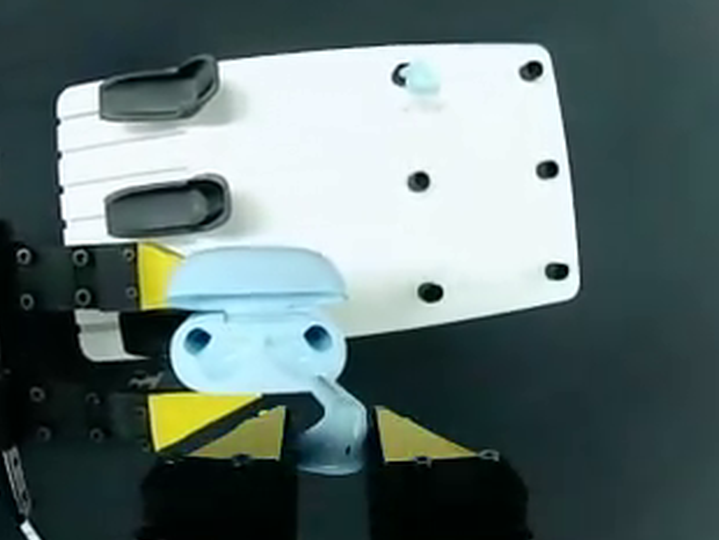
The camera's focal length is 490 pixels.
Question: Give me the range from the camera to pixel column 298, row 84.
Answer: About 25.1 cm

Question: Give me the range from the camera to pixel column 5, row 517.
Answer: About 25.6 cm

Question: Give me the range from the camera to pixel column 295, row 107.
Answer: About 25.2 cm

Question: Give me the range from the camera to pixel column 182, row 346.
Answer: About 12.9 cm

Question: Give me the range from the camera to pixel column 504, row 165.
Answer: About 27.0 cm

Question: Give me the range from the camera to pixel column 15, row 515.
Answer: About 13.2 cm

